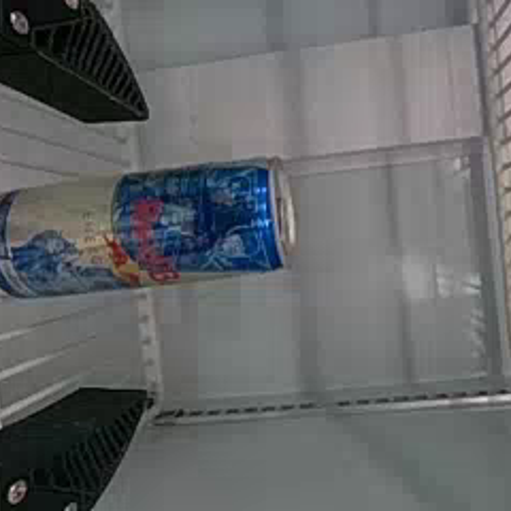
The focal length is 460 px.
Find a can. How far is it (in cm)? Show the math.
Location: (190, 224)
Edges: (130, 175), (144, 285)
Span in pixels = sqrt((144 - 130)**2 + (285 - 175)**2) = 111 px
Real span ~ 4.8 cm
Distance from the camera = focal length * real span / span in pixels = 460 * 4.8 / 111 = 19.9 cm
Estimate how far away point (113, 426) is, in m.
0.14
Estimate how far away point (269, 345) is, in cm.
37.2
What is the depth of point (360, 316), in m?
0.37
